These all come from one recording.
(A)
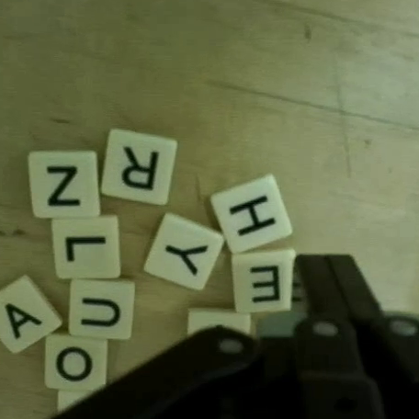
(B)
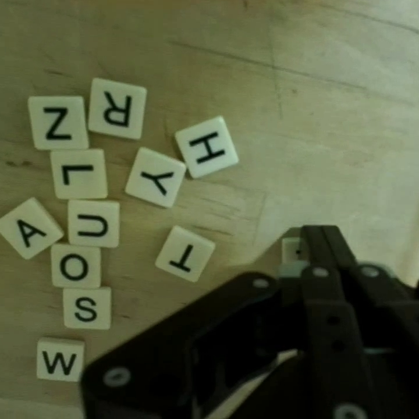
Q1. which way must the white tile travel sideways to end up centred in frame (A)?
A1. Right

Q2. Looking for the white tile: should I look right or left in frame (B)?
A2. Left

